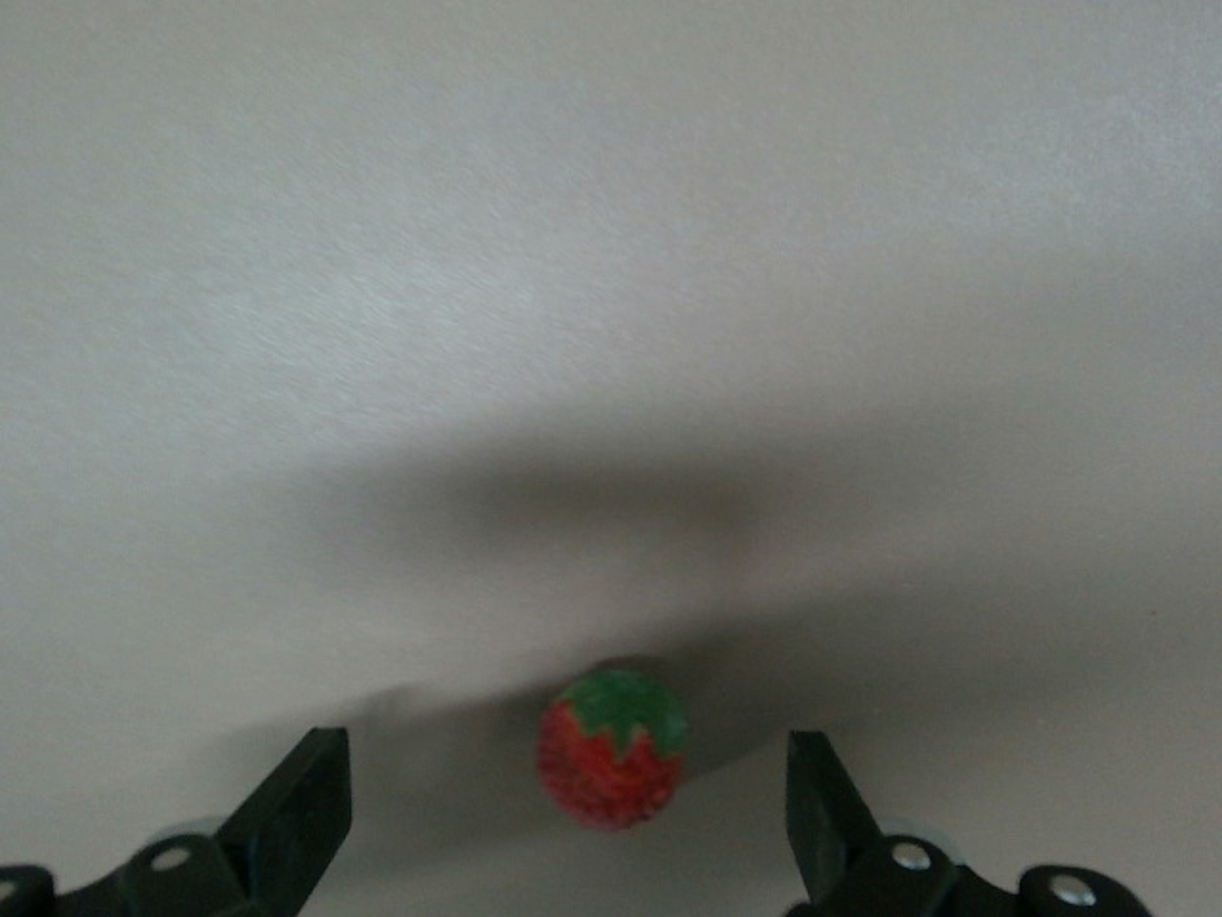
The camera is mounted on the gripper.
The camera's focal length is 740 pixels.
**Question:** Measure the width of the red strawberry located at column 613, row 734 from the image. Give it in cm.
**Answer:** Just about 2.8 cm.

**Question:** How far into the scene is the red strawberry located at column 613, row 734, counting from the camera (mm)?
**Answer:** 145 mm, roughly.

